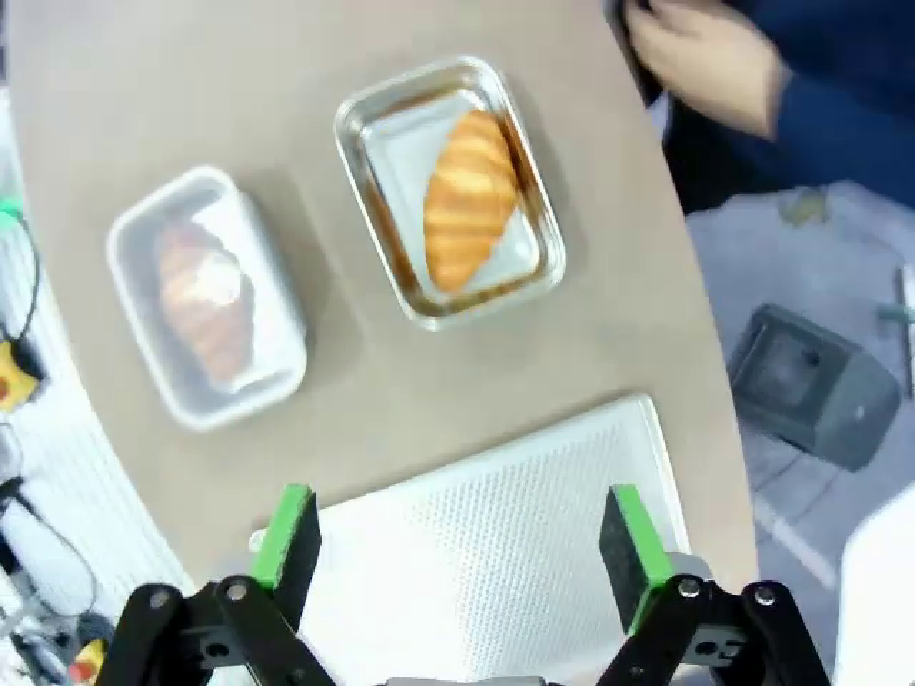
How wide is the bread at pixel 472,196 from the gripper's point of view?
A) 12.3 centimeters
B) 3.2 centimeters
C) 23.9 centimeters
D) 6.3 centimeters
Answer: D
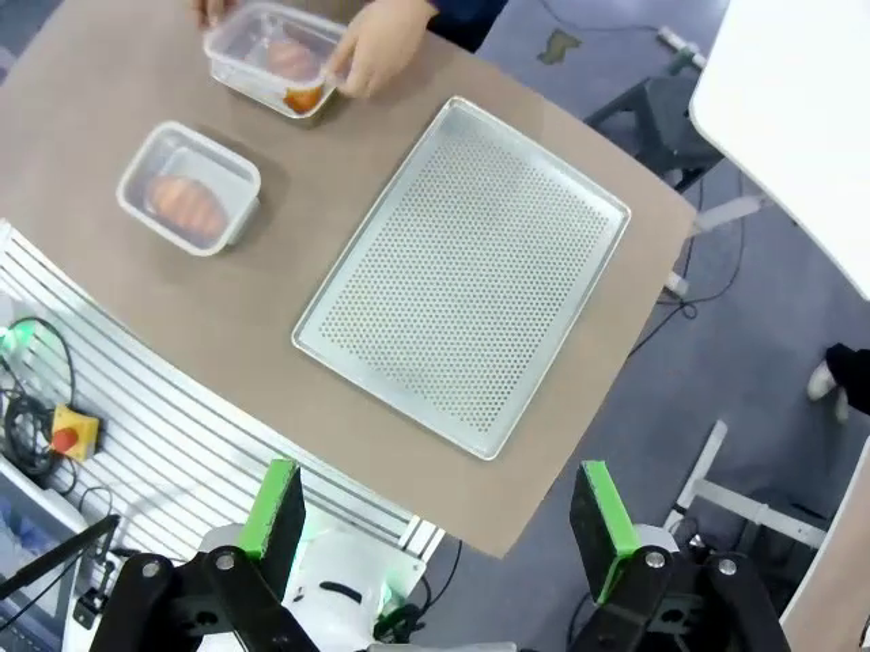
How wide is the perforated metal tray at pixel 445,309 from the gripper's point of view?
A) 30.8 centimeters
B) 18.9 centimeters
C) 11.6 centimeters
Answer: A
